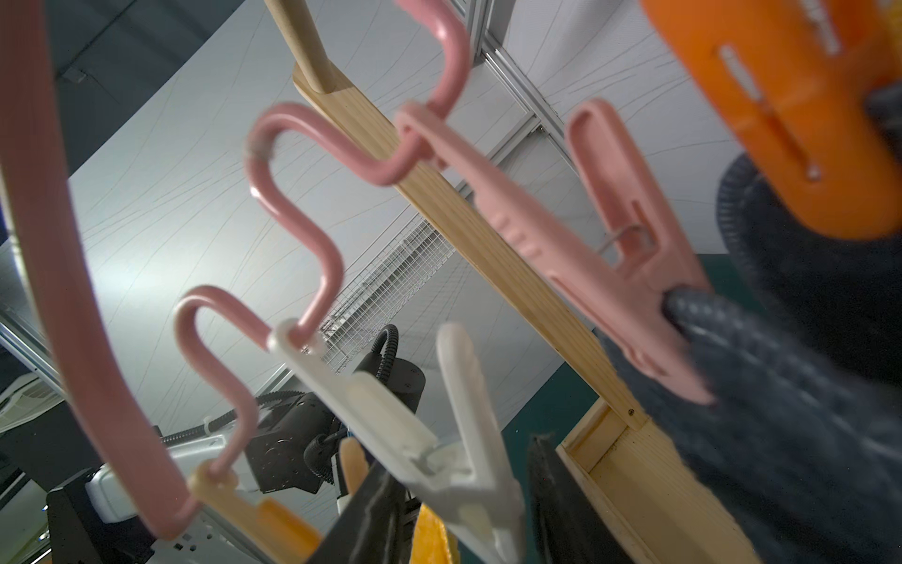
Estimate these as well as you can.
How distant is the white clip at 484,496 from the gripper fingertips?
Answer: 24 millimetres
